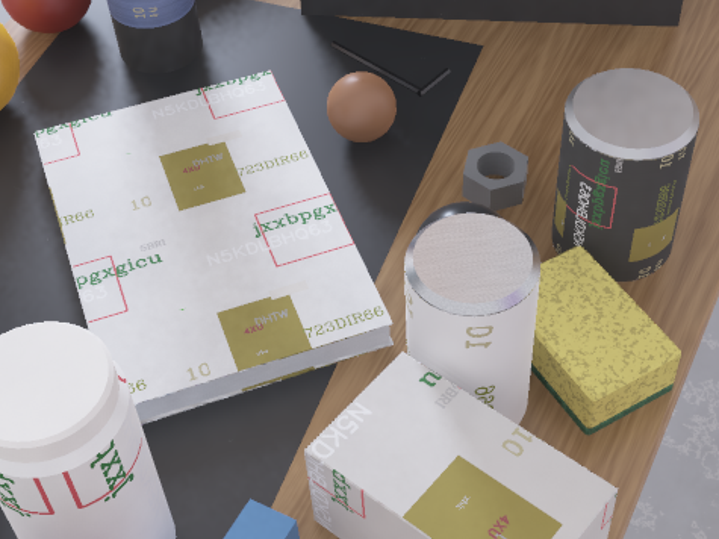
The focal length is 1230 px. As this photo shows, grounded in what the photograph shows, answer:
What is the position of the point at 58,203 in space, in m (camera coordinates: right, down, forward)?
(-0.187, -0.041, 0.772)

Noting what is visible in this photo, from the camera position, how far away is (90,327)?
70.5 centimetres

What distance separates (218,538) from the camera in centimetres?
63.6

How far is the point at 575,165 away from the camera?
680 millimetres

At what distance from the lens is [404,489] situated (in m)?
0.571

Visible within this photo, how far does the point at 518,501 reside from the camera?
0.563 metres

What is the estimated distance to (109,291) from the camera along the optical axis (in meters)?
0.723

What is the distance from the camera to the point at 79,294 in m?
0.723

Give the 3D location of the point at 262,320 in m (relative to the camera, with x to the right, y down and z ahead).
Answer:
(-0.055, 0.029, 0.703)

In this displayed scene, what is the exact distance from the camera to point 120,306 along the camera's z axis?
71.5cm
